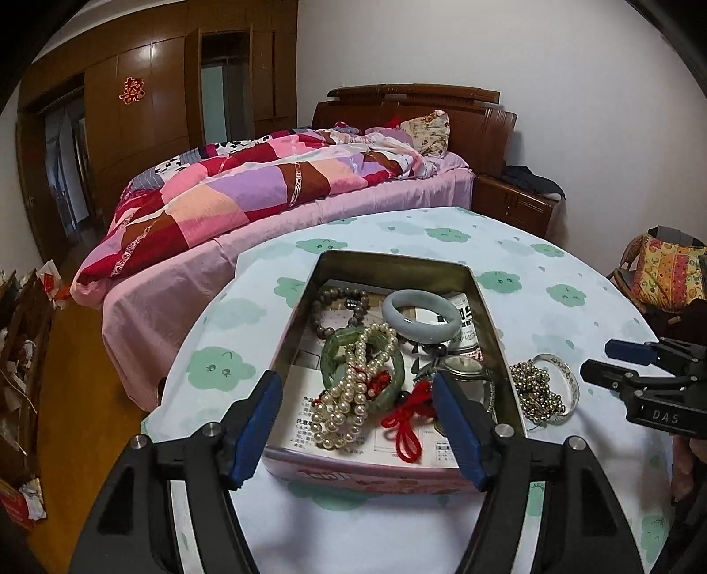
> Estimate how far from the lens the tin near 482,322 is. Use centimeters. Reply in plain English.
Looks like 20.6cm.
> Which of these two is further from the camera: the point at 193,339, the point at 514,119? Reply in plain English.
The point at 514,119 is deeper.
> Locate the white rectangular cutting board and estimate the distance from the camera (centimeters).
I can't find the white rectangular cutting board in this picture.
